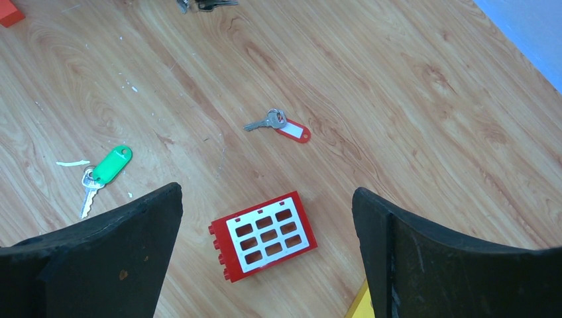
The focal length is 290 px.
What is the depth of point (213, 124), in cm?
34.2
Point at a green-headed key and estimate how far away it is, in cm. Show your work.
Location: (116, 160)
Opposite edges: (96, 181), (128, 147)
Span in the image = √((128 − 96)² + (181 − 147)²) = 47 px
Physical span ≈ 4.8 cm
Depth = focal length × physical span ÷ span in the image = 290 × 4.8 ÷ 47 = 29.6 cm
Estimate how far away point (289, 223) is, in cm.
30.0
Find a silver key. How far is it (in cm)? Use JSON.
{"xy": [90, 185], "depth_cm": 30.6}
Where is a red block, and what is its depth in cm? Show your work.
Location: (264, 234)
Opposite edges: (221, 252), (307, 220)
Span in the image = √((307 − 221)² + (252 − 220)²) = 92 px
Physical span ≈ 9.5 cm
Depth = focal length × physical span ÷ span in the image = 290 × 9.5 ÷ 92 = 29.9 cm
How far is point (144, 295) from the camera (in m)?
0.105
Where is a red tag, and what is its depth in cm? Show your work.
Location: (293, 130)
Opposite edges: (285, 126), (310, 138)
Span in the image = √((310 − 285)² + (138 − 126)²) = 28 px
Physical span ≈ 3.4 cm
Depth = focal length × physical span ÷ span in the image = 290 × 3.4 ÷ 28 = 35.2 cm
